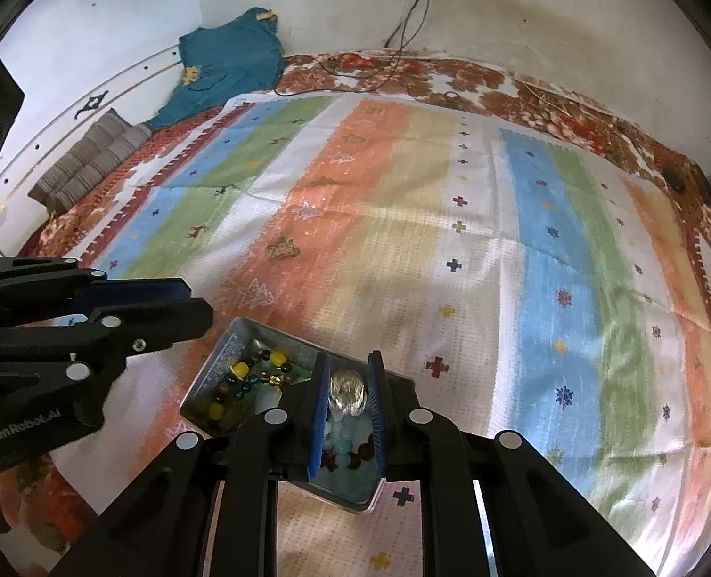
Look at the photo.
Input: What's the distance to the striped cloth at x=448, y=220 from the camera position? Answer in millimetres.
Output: 332
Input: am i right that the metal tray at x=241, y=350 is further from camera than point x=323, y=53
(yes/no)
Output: no
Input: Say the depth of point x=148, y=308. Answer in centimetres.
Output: 8
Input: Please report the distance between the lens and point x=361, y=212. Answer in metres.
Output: 0.35
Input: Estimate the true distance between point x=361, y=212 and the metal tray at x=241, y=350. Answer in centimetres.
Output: 22
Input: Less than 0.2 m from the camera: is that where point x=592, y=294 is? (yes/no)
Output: no
